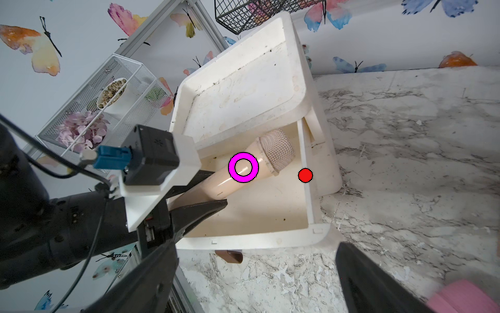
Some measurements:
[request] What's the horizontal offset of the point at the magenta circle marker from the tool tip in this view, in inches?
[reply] The left/right gap between the gripper fingers and the point at the magenta circle marker measures 0.4 inches to the left.
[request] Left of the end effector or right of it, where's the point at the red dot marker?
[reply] The lateral correction needed for the point at the red dot marker is to the right.
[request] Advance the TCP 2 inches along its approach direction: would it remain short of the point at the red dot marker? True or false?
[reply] True
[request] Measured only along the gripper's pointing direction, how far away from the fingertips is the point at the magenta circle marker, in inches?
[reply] Along where the gripper points, the separation between its tips and the point at the magenta circle marker is 4.1 inches.
